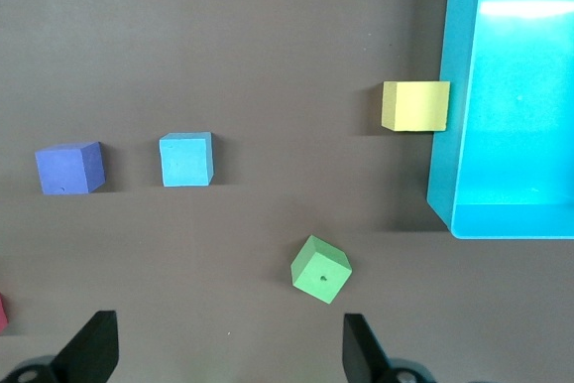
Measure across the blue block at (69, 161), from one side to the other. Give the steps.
True size ≈ 6.7 cm
Opposite edges: (68, 143), (72, 194)
Size in pixels = sqrt((72 - 68)^2 + (194 - 143)^2) = 51 px
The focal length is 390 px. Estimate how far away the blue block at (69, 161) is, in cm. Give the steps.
Depth = focal length * true size / size in pixels = 390 * 6.7 / 51 = 51.2 cm
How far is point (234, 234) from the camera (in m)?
0.579
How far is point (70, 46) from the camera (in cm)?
51.4
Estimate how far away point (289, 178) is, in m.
0.554
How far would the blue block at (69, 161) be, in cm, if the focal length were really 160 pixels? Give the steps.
Depth = focal length * true size / size in pixels = 160 * 6.7 / 51 = 21.0 cm
